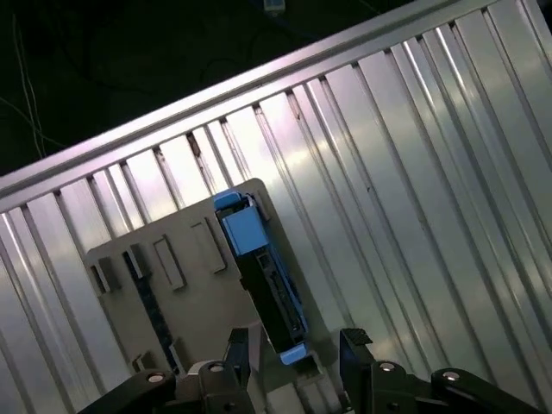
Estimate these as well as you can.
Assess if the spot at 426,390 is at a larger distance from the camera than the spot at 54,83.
no
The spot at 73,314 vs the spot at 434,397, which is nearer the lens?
Closer: the spot at 434,397
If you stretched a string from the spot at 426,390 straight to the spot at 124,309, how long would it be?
Looks like 33.5 centimeters.
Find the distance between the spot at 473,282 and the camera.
Approximately 37.7 centimeters.
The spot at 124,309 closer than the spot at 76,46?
yes
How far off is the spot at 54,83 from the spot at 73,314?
My estimate is 115.8 centimeters.
